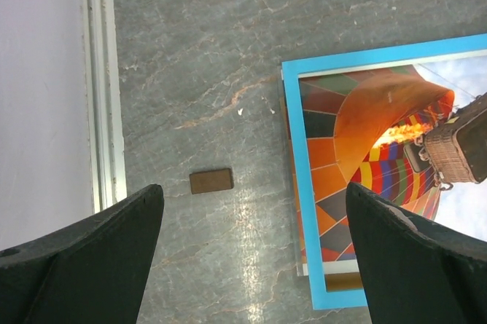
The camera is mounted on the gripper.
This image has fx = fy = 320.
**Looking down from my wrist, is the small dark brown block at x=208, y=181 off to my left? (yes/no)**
Yes.

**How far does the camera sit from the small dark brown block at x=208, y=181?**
45.7 cm.

